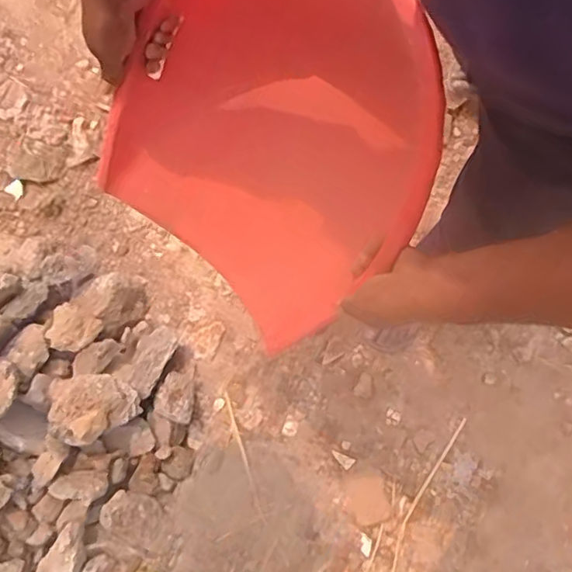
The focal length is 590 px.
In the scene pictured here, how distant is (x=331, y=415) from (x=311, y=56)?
0.849 m

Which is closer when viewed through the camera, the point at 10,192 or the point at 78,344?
the point at 78,344

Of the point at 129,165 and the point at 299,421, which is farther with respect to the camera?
the point at 299,421

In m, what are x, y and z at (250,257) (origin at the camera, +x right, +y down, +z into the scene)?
(-0.048, -0.039, 0.800)

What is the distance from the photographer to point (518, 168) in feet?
2.259

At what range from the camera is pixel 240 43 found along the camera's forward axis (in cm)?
71.5

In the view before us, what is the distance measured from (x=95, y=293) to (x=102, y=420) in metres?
0.143

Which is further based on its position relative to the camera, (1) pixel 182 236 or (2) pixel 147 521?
(1) pixel 182 236

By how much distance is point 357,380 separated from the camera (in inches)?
53.35

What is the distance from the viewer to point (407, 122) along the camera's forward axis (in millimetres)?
718

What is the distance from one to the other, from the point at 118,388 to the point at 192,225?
29.0cm

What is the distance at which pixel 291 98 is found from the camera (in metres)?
0.756

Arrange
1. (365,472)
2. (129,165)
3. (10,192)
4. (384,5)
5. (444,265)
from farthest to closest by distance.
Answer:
(10,192)
(365,472)
(129,165)
(384,5)
(444,265)

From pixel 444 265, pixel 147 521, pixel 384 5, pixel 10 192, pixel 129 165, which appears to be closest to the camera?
pixel 444 265

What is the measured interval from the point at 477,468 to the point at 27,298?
101.1cm

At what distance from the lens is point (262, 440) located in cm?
133.9

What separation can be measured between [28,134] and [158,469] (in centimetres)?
123.7

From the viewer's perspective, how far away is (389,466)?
1.316 m

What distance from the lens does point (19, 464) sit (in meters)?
0.601

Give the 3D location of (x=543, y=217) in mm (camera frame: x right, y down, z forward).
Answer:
(292, -78, 659)

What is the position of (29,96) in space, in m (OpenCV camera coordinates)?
(-0.701, -0.520, 1.627)

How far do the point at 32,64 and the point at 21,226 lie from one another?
48.6 cm

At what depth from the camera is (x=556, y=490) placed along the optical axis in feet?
4.050
